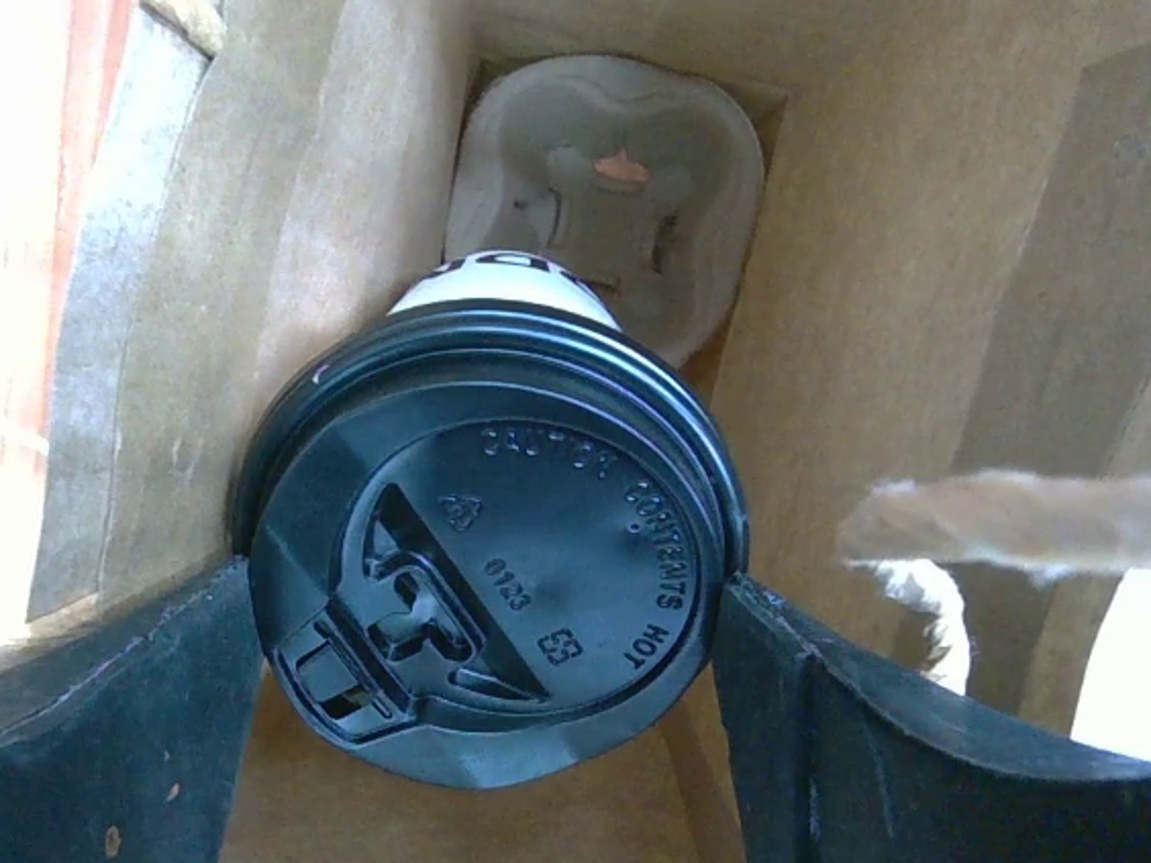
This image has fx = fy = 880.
Q: how wide the black plastic lid at 490,517 is (mm)?
A: 78 mm.
